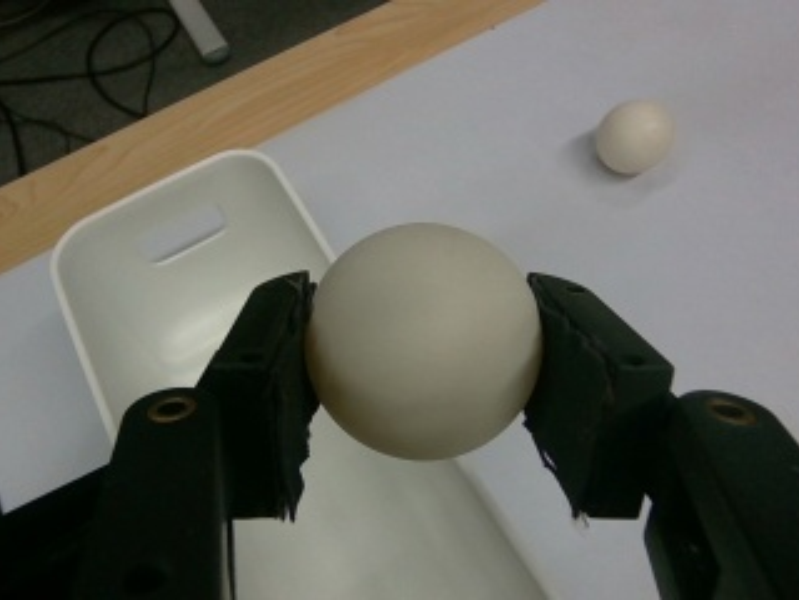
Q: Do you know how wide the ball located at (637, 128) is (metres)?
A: 0.040 meters
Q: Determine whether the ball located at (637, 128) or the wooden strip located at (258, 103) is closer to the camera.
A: the ball
